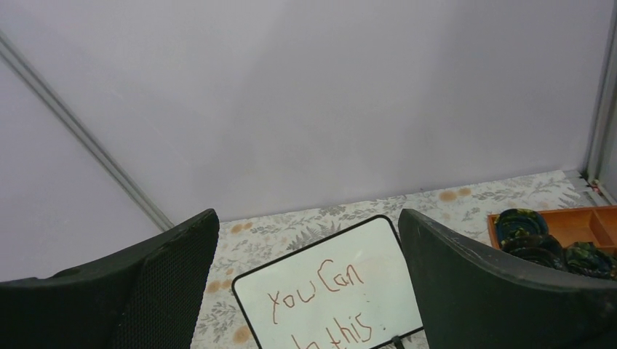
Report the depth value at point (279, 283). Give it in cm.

54.0 centimeters

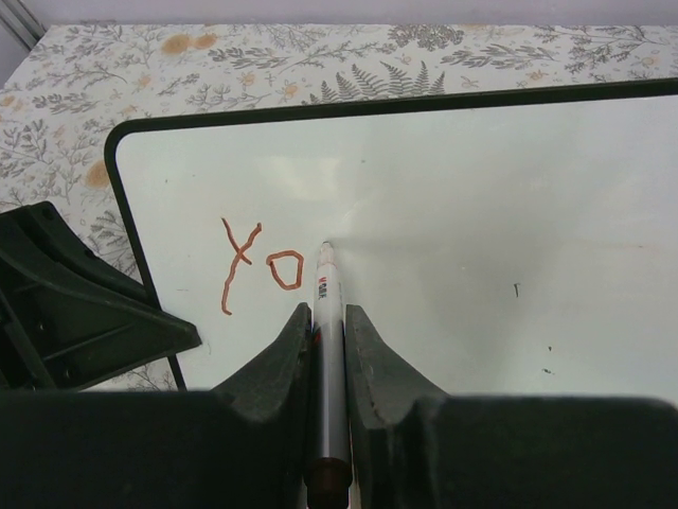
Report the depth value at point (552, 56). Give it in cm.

44.4 centimeters

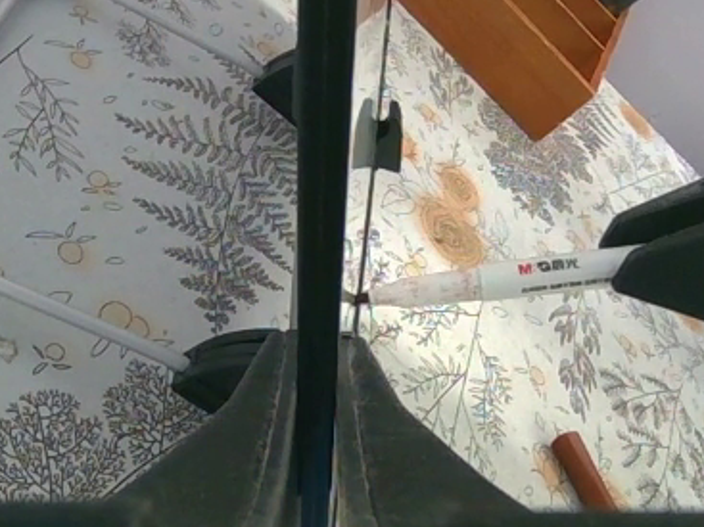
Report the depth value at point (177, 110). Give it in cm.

33.2 centimeters

